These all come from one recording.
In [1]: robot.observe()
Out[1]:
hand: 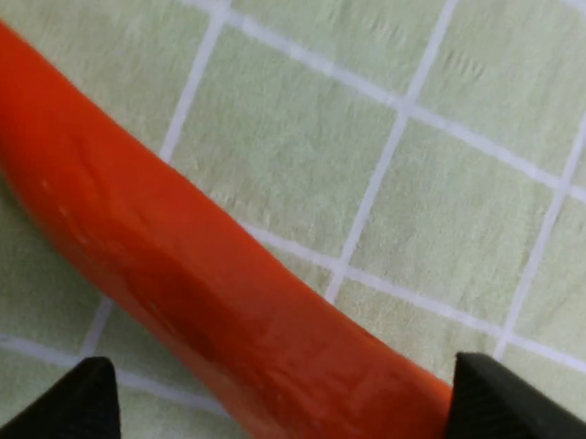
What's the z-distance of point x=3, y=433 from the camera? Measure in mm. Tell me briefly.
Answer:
Looking through the camera, point x=3, y=433 is about 84 millimetres away.
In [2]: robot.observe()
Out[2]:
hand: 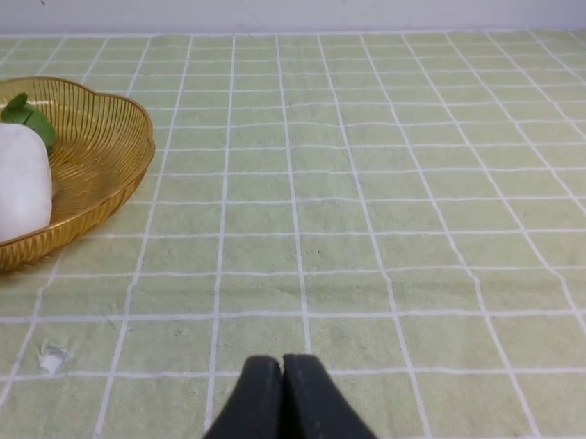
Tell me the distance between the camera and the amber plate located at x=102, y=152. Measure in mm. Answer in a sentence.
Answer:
The z-distance from the camera to the amber plate located at x=102, y=152 is 468 millimetres.
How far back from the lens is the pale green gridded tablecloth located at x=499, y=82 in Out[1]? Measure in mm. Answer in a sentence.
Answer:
The camera's distance to the pale green gridded tablecloth located at x=499, y=82 in Out[1] comes out to 186 millimetres.
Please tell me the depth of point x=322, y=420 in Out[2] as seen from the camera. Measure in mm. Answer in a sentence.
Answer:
The z-distance from the camera to point x=322, y=420 in Out[2] is 89 millimetres.
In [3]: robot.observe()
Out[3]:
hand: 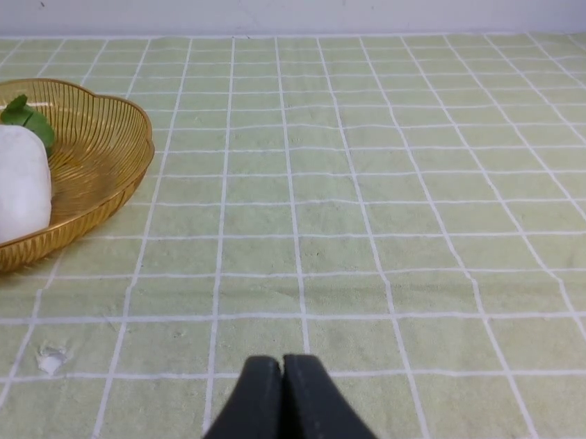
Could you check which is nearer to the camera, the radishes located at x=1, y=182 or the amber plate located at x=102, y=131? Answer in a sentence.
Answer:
The radishes located at x=1, y=182 and the amber plate located at x=102, y=131 differ in depth, and the closer of them is the radishes.
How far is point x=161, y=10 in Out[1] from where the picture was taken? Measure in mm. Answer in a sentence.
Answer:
The image puts point x=161, y=10 in Out[1] at a depth of 157 millimetres.
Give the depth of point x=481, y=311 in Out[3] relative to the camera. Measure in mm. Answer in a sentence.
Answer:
Relative to the camera, point x=481, y=311 in Out[3] sits at a depth of 352 millimetres.
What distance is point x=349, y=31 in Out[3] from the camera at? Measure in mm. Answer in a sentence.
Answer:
Seen from the camera, point x=349, y=31 in Out[3] lies at a depth of 758 millimetres.
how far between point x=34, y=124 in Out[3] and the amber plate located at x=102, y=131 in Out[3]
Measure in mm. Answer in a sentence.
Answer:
Point x=34, y=124 in Out[3] and the amber plate located at x=102, y=131 in Out[3] are 49 millimetres apart.
